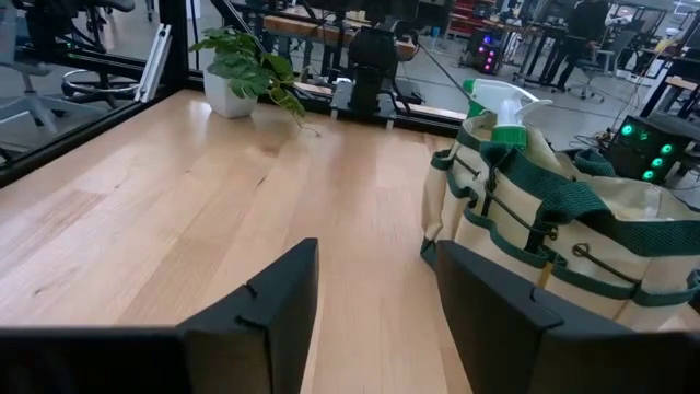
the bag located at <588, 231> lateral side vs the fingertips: right
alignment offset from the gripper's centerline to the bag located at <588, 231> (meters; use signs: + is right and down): (0.13, 0.04)
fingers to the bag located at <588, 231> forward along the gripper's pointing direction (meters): 0.09
